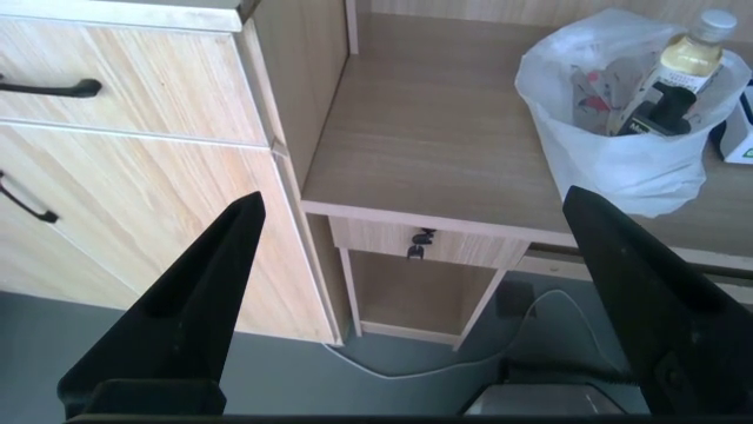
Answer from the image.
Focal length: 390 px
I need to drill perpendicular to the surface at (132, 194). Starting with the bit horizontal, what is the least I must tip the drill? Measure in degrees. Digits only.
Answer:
0
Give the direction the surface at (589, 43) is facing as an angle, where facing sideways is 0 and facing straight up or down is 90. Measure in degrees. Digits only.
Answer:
12
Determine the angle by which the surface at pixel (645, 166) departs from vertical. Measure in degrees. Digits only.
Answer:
25
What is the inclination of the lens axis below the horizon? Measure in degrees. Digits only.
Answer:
55
